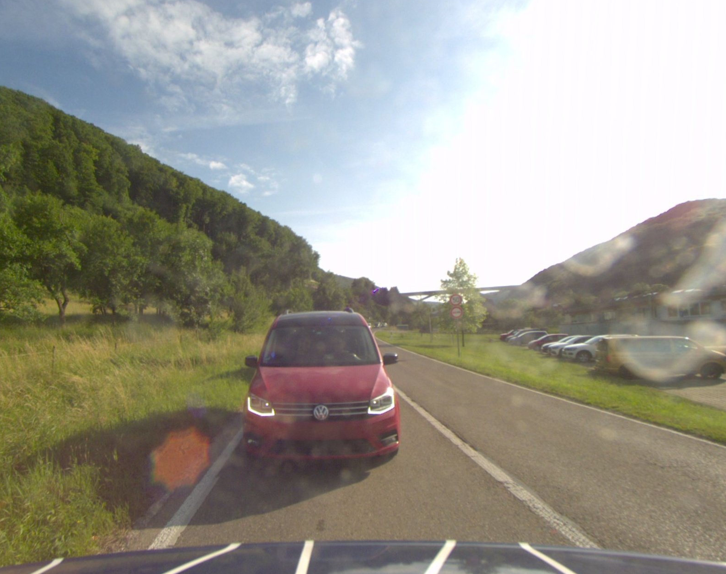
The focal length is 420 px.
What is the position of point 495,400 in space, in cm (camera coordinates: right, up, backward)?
(281, -250, -940)

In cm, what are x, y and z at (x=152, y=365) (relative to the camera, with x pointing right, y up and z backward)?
(-782, -288, -1438)

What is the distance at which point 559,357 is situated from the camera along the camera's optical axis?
33389 millimetres

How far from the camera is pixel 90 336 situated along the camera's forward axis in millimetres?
19877

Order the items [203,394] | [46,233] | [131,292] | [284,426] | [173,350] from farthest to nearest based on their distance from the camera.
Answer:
[131,292] > [46,233] > [173,350] > [203,394] > [284,426]

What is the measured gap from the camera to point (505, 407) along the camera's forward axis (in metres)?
8.52

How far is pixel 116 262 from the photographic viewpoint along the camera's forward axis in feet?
73.1

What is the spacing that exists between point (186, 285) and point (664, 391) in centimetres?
2276

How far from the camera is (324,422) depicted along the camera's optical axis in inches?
158

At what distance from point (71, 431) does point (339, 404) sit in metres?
4.86

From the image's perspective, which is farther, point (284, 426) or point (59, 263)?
point (59, 263)

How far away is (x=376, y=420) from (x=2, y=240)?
1957 centimetres

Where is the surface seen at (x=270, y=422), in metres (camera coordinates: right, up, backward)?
(-0.94, -1.35, -3.98)

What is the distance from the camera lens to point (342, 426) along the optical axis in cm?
396

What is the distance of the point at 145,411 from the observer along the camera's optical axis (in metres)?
7.54

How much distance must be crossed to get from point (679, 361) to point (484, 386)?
1408 cm

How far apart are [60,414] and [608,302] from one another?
70.3 metres

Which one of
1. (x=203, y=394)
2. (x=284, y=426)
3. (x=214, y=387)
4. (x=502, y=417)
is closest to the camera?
(x=284, y=426)

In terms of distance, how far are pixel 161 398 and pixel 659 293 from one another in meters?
56.4

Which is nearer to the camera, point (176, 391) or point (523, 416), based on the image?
point (523, 416)

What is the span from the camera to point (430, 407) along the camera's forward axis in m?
8.42

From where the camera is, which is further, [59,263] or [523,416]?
[59,263]

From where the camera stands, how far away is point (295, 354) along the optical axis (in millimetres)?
6062
